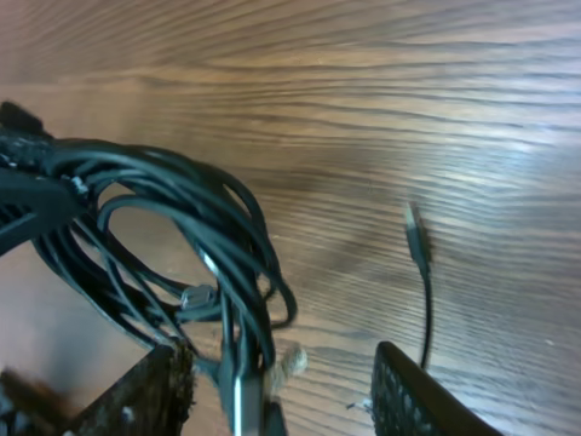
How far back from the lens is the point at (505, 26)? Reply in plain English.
From the lens, the point at (505, 26) is about 18.0 cm away.
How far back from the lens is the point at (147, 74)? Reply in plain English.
From the lens, the point at (147, 74) is about 31.6 cm away.
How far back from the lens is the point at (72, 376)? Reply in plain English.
From the lens, the point at (72, 376) is about 42.7 cm away.
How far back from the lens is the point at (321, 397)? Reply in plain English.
From the lens, the point at (321, 397) is about 25.3 cm away.
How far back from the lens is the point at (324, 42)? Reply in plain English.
From the lens, the point at (324, 42) is about 22.9 cm away.
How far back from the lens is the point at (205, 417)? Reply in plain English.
From the lens, the point at (205, 417) is about 31.5 cm away.
